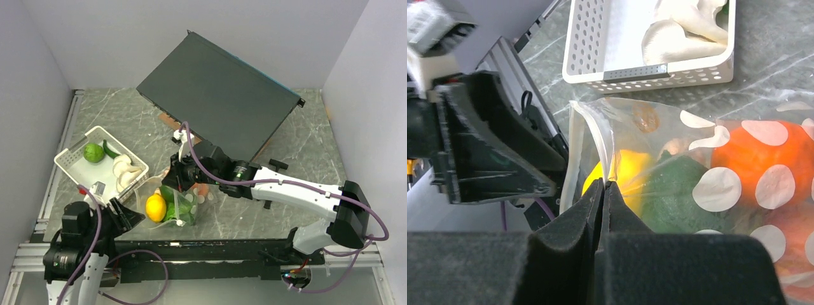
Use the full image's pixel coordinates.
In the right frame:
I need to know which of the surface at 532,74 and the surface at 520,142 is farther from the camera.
the surface at 532,74
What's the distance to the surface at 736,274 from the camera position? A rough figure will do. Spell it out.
thirty millimetres
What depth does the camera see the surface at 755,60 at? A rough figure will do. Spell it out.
three hundred twenty-six millimetres
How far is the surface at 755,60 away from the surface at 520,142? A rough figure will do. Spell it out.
two hundred eighty-nine millimetres
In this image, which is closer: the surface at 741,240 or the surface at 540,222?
the surface at 741,240
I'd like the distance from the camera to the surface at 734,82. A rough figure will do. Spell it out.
three hundred thirty-four millimetres
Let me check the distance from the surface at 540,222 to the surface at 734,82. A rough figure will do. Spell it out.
three hundred forty-seven millimetres
